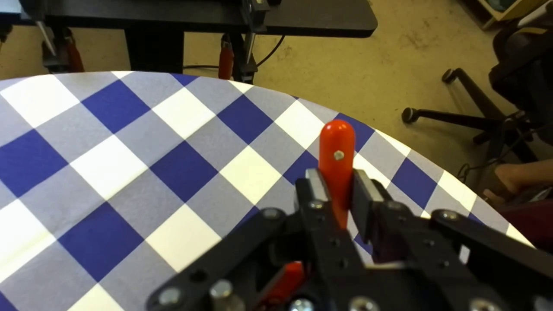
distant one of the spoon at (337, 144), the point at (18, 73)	The point at (18, 73)
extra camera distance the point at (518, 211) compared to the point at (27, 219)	41 centimeters
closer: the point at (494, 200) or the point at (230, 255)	The point at (230, 255)
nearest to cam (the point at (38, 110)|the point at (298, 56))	The point at (38, 110)
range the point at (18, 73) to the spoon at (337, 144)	126 centimeters
